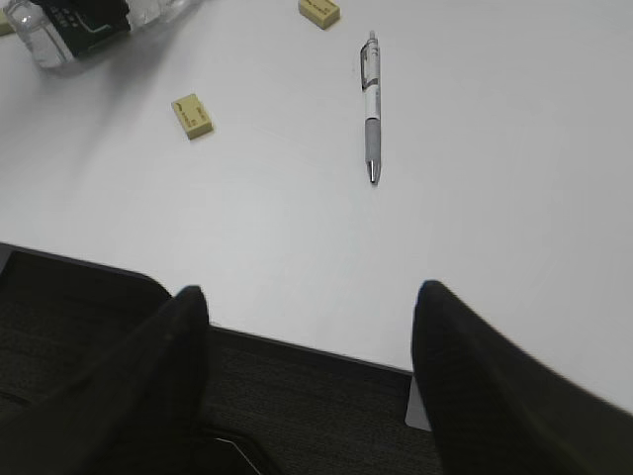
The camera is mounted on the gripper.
[request] Does the hand's line of travel pass the pen at (370, 53) at a distance of 1 inch or less? Write 1 for yes and 0 for no.
[reply] 0
[request] Can you tell how far the eraser at (194, 119) is from the camera? Give it in inches. Round it.
[reply] 15 inches
[request] how far is the eraser at (194, 119) off the gripper centerline, left or right? Give it in inches. Round it.
[reply] left: 4 inches
[request] find the forward offset of the pen at (370, 53) from the fingertips along the tool axis
Give it in inches. Round it.
[reply] 13 inches
